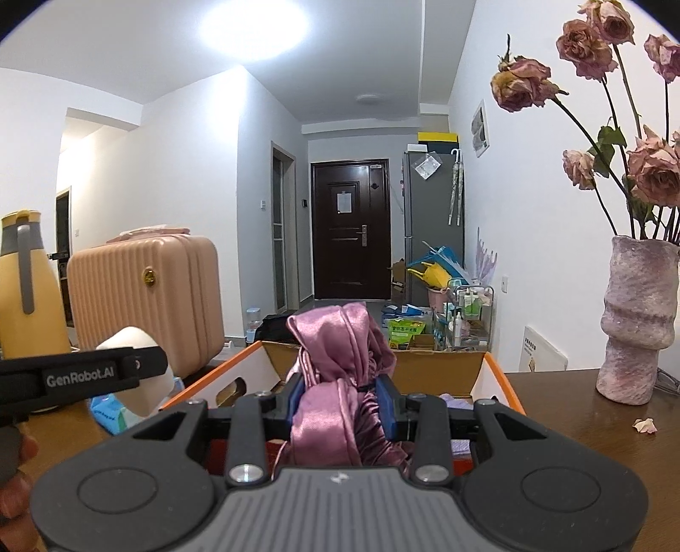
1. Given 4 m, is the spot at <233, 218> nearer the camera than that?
yep
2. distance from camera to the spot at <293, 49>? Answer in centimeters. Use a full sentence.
In camera coordinates, the spot at <293, 49> has a depth of 212.3 cm.
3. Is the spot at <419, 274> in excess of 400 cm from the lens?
nope
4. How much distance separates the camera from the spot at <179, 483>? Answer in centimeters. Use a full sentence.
Relative to the camera, the spot at <179, 483> sits at a depth of 4.7 cm.
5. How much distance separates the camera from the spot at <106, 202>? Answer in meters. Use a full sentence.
The distance from the camera to the spot at <106, 202> is 2.806 m.
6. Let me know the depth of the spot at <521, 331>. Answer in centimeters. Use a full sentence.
The camera is separated from the spot at <521, 331> by 133.7 cm.
